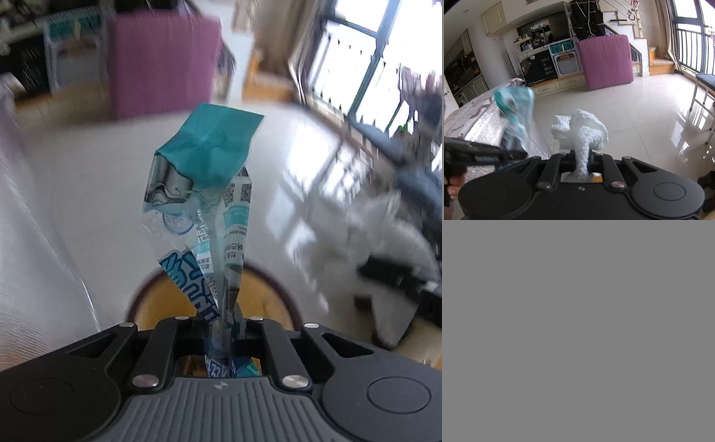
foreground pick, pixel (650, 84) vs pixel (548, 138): pixel (548, 138)
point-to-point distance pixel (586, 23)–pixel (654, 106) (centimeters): 144
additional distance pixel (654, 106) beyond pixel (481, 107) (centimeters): 100
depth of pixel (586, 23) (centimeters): 144
